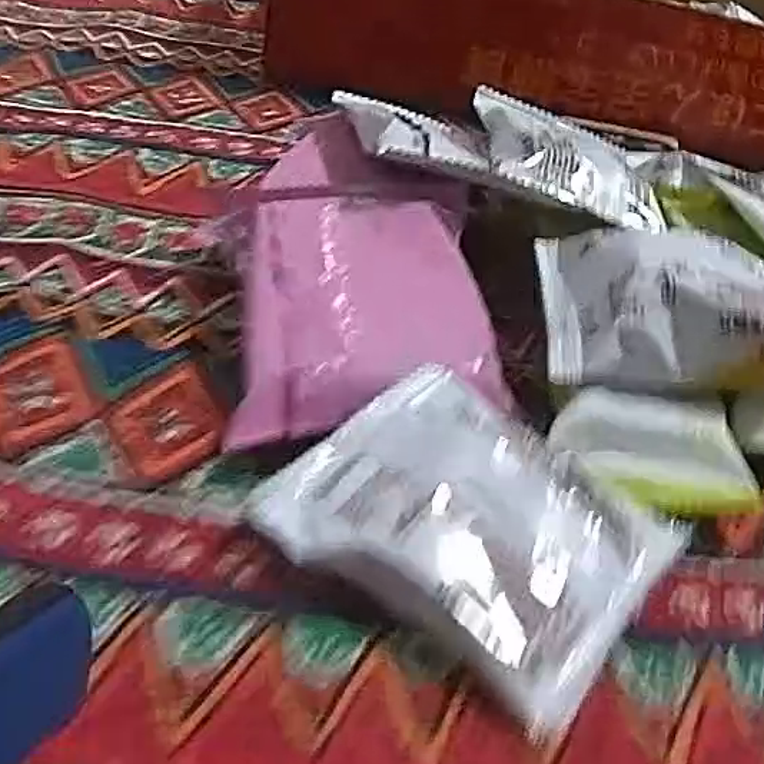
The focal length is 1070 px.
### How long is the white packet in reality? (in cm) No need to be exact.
roughly 8 centimeters

